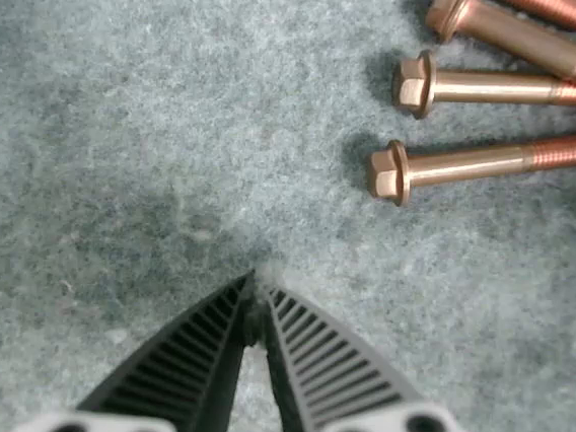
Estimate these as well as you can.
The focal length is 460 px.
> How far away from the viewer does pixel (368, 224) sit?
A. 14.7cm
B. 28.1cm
A.
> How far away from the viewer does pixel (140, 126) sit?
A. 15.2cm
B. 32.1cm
A.
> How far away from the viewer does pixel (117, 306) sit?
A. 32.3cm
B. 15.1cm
B.
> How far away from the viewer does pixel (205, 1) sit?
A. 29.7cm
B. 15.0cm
B.
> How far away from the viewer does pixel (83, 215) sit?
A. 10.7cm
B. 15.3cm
B.
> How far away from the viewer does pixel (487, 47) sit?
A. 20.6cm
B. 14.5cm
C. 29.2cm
B.
